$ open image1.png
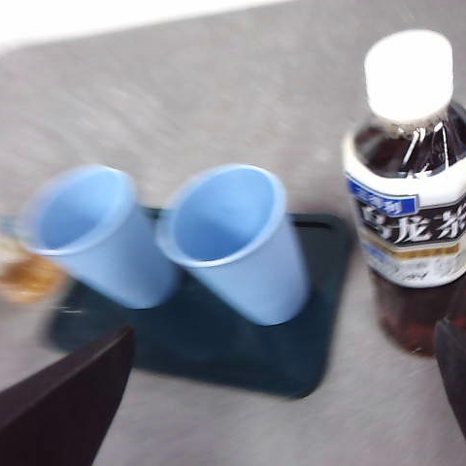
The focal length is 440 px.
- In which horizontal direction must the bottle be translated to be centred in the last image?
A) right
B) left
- B)
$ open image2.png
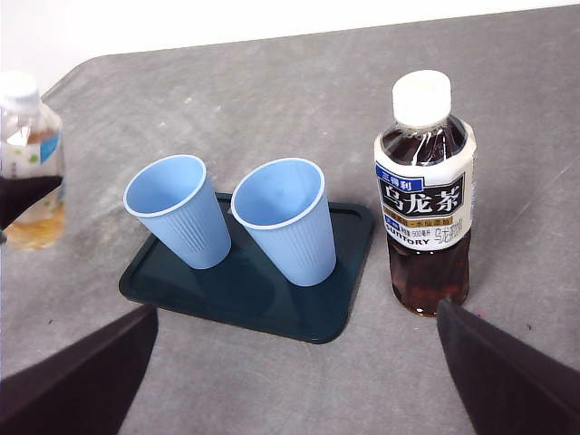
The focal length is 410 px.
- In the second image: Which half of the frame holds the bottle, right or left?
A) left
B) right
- B)
